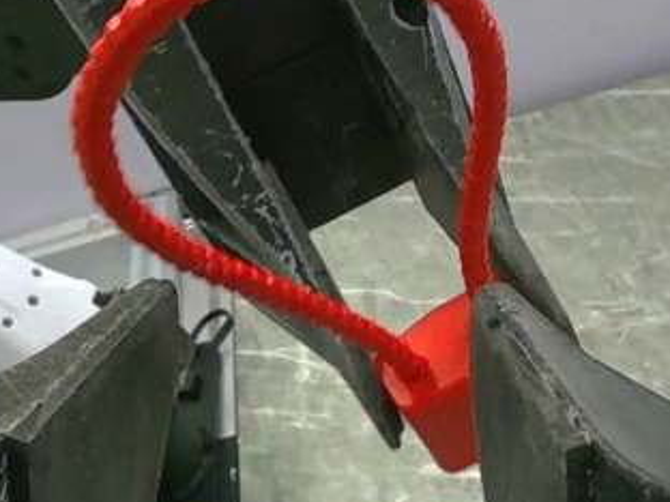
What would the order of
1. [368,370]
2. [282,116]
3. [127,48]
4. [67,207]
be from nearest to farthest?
[127,48] < [368,370] < [282,116] < [67,207]

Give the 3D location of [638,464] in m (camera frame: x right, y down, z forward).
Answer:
(0.023, 0.016, 0.072)

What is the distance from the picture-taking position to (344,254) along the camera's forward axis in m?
0.735

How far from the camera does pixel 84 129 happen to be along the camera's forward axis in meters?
0.119

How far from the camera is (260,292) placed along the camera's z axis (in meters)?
0.159

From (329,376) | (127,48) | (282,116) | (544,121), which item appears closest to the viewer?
(127,48)

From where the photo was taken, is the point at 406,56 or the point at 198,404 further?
the point at 198,404

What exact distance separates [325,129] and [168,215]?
0.605 metres

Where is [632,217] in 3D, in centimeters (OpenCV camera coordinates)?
(21.8, -2.5, 67.7)

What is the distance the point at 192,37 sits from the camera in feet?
0.646

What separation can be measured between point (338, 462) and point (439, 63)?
446 millimetres

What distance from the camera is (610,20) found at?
2.507 feet

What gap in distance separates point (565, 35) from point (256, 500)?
44.9 centimetres

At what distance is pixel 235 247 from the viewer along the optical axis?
0.672ft

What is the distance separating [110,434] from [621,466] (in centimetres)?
6.1

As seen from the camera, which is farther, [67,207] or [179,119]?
[67,207]

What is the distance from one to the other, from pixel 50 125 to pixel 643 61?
0.513 metres

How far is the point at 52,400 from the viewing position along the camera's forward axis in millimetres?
96

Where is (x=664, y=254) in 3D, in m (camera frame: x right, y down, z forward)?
(0.230, 0.002, 0.646)

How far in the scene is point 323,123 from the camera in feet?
0.761

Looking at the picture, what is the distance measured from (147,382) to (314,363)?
1.794ft

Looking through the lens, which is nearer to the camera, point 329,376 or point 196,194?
point 196,194

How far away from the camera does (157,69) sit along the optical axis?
0.647 feet
